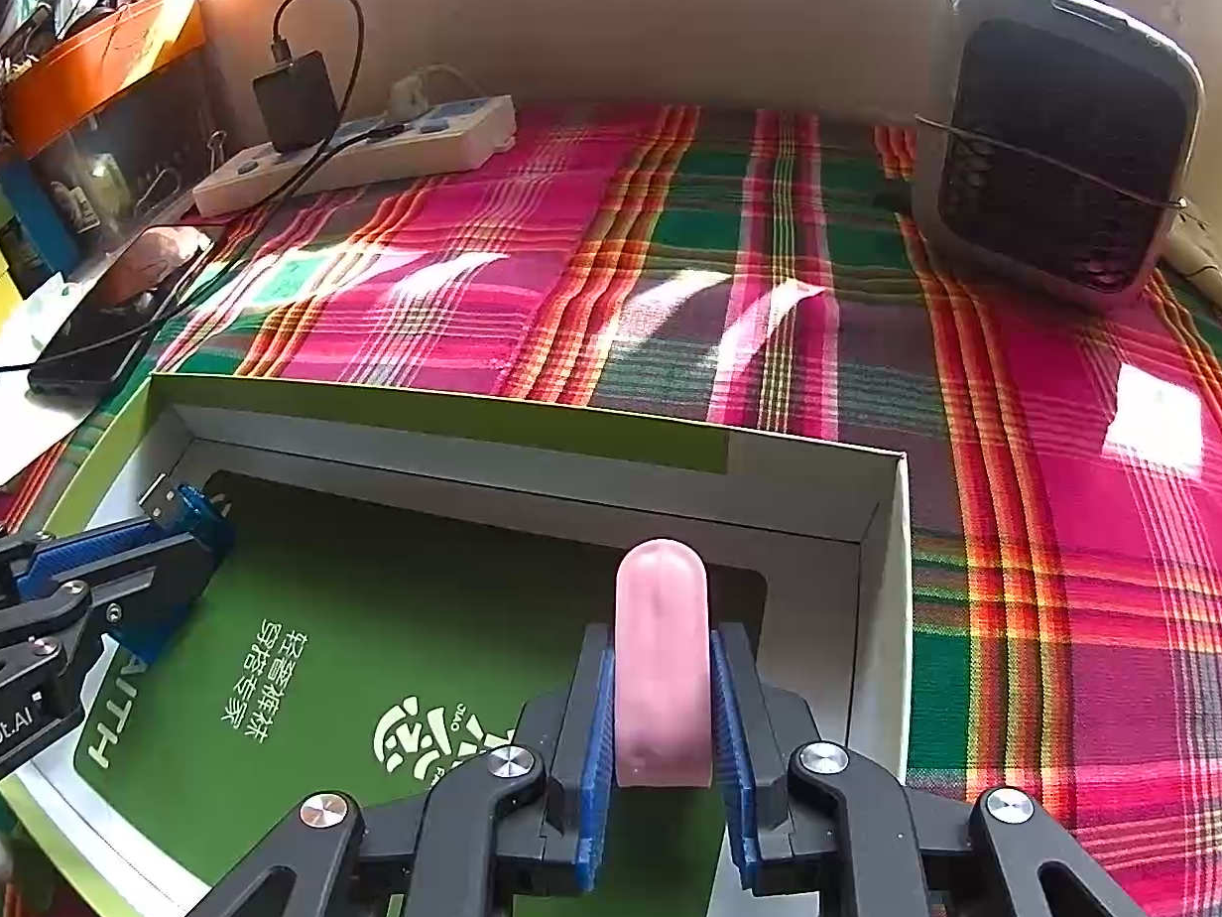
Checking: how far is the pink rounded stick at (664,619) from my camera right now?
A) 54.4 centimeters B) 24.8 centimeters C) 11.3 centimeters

C

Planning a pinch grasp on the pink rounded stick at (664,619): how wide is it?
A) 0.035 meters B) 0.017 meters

B

